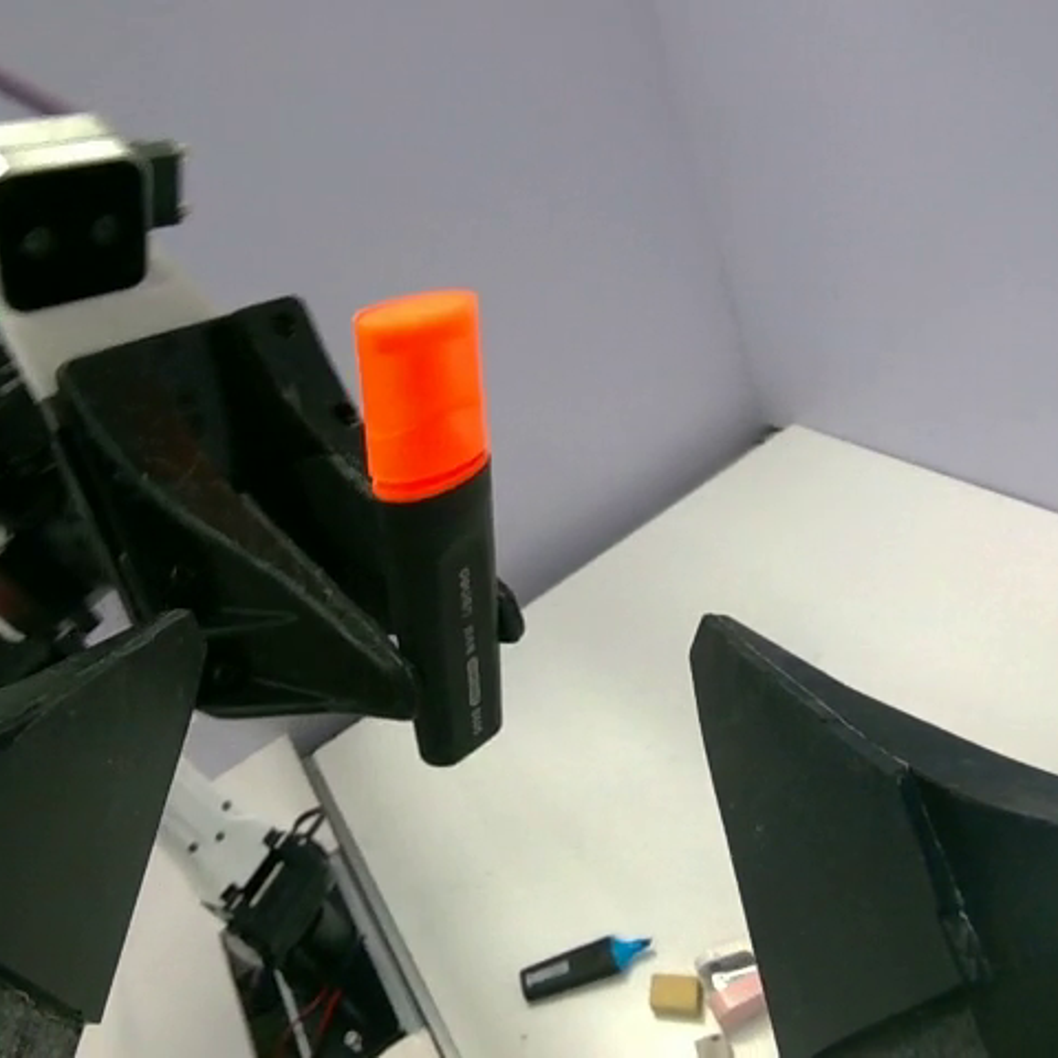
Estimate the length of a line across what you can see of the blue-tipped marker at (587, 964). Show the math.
Actual size ≈ 9.9 cm
Opposite edges: (523, 990), (651, 940)
Apparent size = sqrt((651 - 523)^2 + (990 - 940)^2) = 137 px
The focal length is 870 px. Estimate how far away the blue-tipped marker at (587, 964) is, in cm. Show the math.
Depth = focal length * actual size / apparent size = 870 * 9.9 / 137 = 62.9 cm
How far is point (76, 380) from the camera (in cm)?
21.1
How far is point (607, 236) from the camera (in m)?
0.939
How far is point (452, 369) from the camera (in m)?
0.156
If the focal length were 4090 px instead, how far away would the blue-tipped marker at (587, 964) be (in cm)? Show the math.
Depth = focal length * actual size / apparent size = 4090 * 9.9 / 137 = 295.6 cm
